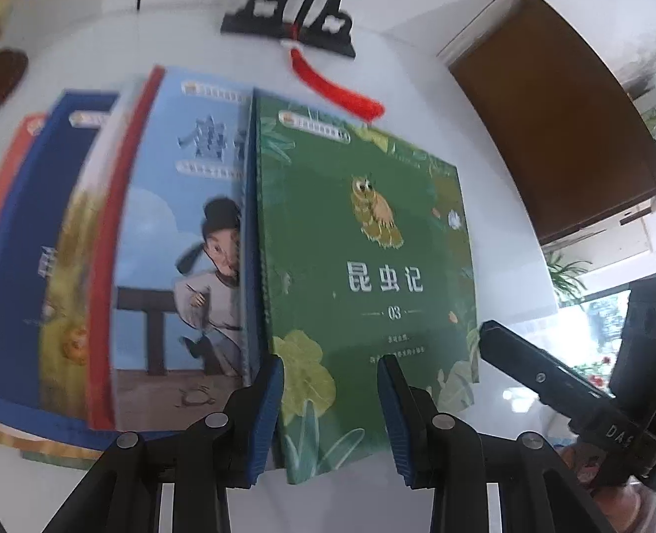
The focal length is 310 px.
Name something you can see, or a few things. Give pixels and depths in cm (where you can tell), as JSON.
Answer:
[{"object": "brown cabinet", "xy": [555, 128], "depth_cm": 32.8}, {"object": "dark blue book", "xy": [14, 277]}, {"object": "red-spined book", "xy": [105, 262], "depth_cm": 11.5}, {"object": "green book", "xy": [366, 252], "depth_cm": 18.7}, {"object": "light blue book", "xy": [182, 252], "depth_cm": 13.7}]

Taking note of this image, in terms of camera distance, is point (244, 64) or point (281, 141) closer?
point (281, 141)

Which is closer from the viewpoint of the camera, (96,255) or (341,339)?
(96,255)

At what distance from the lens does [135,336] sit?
113 mm

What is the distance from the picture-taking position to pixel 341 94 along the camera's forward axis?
10.65 inches

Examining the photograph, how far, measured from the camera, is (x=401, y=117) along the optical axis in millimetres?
307

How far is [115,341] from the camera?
4.22 inches

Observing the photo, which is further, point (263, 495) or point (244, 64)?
point (244, 64)

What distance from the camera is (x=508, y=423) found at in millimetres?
245

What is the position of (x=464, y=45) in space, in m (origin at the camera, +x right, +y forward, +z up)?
(0.250, 0.415, 0.414)

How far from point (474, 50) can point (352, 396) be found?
599mm

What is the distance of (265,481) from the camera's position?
14.8 cm

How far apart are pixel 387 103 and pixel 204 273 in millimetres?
280

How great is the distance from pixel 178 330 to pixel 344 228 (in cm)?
10.9

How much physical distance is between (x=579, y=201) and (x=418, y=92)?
0.908 ft

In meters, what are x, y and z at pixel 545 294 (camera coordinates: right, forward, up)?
(0.301, 0.345, -0.034)

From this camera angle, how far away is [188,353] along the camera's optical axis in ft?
0.412

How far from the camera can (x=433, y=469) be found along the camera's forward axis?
2.36 inches
